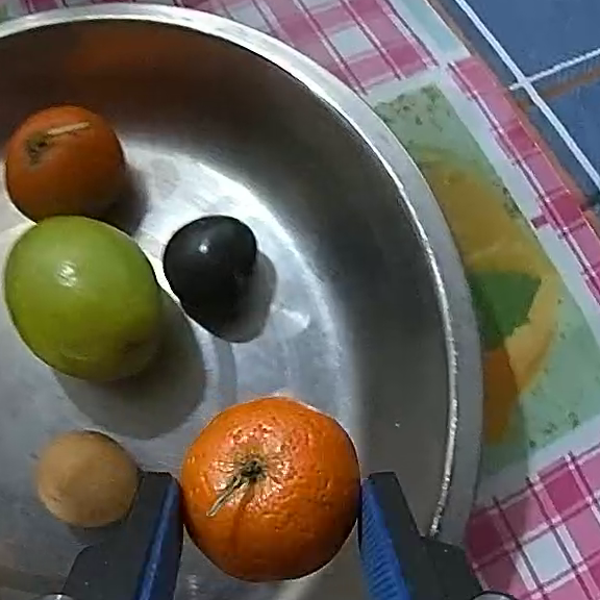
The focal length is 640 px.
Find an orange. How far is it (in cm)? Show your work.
Location: (269, 478)
Edge pixels: (258, 399), (284, 578)
Apparent size = sqrt((284 - 258)**2 + (578 - 399)**2) = 181 px
Real size ~ 3.5 cm
Distance from the camera = focal length * real size / apparent size = 640 * 3.5 / 181 = 12.4 cm
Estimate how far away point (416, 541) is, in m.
0.100
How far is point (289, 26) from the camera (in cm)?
20.2
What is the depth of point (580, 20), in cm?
19.2
